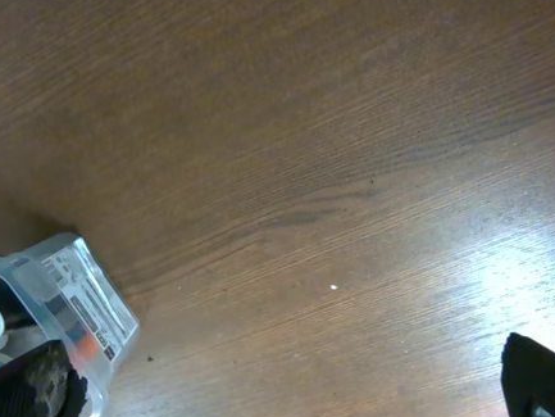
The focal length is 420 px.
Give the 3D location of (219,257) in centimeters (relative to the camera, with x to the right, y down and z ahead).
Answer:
(-4.8, 4.1, 34.7)

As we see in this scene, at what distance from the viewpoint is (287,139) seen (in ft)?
1.039

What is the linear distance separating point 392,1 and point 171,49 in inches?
6.33

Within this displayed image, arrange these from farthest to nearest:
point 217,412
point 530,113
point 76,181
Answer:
point 217,412, point 76,181, point 530,113

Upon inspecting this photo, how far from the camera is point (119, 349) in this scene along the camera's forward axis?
1.067 feet

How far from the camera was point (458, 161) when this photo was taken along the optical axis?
1.022 feet

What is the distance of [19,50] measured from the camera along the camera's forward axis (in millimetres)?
314

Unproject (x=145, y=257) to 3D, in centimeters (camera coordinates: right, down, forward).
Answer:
(-11.3, 4.2, 35.2)

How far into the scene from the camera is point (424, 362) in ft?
1.176

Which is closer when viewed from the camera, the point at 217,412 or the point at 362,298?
the point at 362,298

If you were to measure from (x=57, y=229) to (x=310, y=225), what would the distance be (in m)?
0.216

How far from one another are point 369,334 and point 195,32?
27.8 centimetres

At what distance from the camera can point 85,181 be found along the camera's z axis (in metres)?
0.338

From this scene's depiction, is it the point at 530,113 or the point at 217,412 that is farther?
the point at 217,412

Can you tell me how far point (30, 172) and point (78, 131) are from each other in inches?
2.28

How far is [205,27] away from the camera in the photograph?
0.300m

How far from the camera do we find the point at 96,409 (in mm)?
279

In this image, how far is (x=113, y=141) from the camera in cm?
32.8

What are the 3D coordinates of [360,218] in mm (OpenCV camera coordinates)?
(65, 8, 329)

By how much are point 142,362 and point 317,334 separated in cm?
16.4

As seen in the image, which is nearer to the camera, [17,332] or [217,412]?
[17,332]

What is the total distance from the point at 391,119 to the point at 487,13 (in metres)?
0.093

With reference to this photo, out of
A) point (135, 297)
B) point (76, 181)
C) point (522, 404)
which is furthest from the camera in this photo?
point (135, 297)
